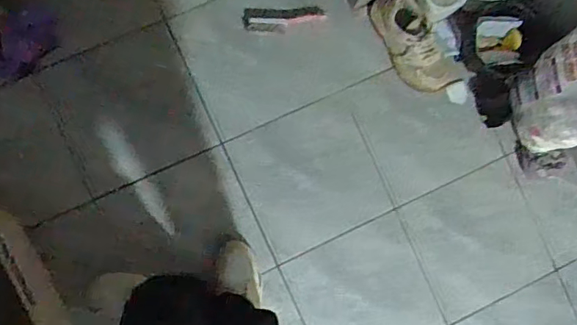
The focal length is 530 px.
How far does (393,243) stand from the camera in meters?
1.226

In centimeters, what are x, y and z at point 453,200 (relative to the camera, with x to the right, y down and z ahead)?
(39.4, 9.0, 126.8)

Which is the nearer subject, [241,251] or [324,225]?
[241,251]

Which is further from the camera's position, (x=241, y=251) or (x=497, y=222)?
(x=497, y=222)

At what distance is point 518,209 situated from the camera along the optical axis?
125.5cm

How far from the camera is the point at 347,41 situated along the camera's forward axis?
120.8 centimetres

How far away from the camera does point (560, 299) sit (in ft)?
4.089

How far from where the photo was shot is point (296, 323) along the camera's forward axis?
118.6cm

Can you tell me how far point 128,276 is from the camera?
107.6 centimetres

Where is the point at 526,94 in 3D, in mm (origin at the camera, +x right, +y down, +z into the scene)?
(507, -144, 1129)

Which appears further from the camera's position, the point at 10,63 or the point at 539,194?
the point at 539,194

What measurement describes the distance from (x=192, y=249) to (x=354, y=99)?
49.7 centimetres

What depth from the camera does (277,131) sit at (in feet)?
3.968

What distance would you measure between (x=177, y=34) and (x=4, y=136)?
0.422m

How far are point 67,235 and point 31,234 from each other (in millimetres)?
70

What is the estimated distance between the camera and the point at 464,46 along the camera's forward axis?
1206 mm

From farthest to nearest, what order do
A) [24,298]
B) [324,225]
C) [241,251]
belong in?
[324,225] > [241,251] > [24,298]

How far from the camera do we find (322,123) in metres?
1.229

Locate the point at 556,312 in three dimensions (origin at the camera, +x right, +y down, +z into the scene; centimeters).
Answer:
(62.4, 35.0, 123.5)

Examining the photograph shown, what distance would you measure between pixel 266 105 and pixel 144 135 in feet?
0.907

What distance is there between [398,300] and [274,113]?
1.688 ft

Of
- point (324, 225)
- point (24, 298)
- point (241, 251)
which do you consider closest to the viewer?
point (24, 298)

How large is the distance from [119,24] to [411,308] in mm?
913
